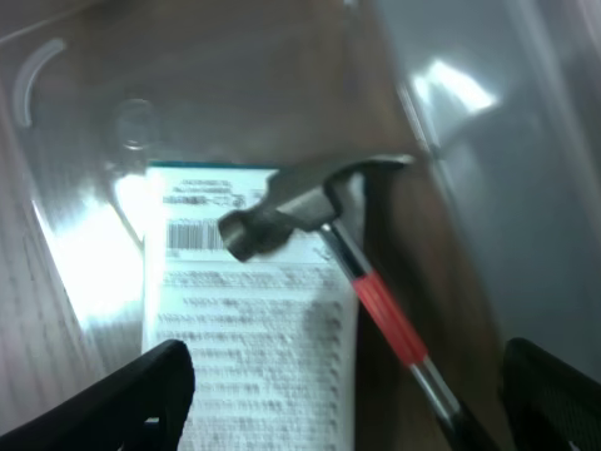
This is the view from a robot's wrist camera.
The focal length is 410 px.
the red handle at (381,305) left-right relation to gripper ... right
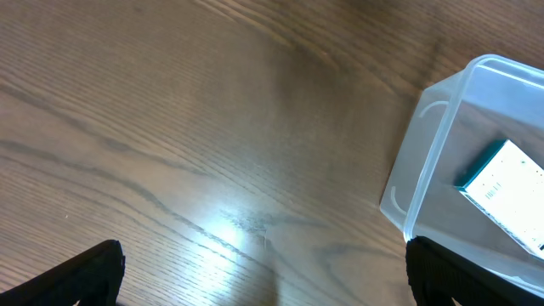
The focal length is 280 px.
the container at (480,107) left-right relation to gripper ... right
